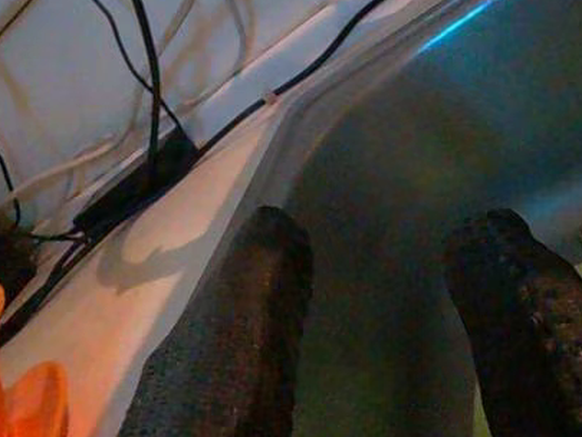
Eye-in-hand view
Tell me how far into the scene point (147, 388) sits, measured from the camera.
It's 2.6 inches away.
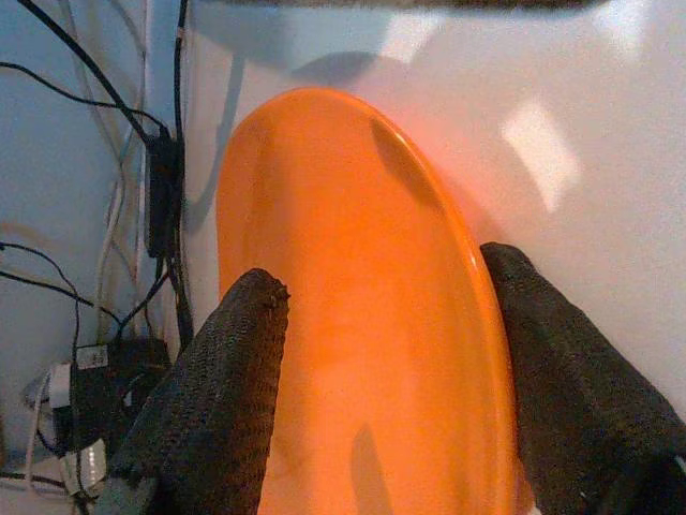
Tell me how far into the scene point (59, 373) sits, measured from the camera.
It's 19.8 inches away.
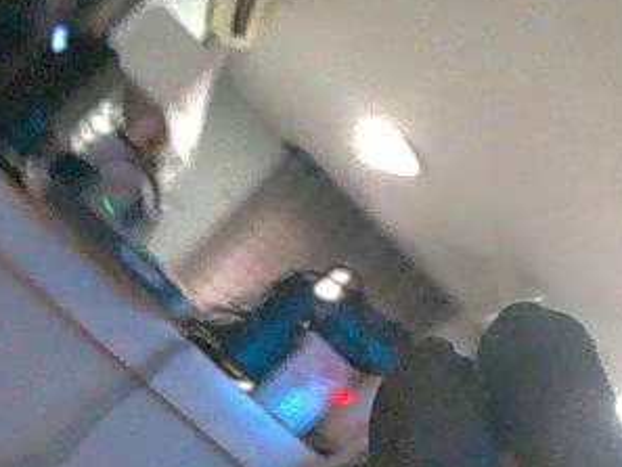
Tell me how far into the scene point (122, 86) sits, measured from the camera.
It's 23.5 inches away.
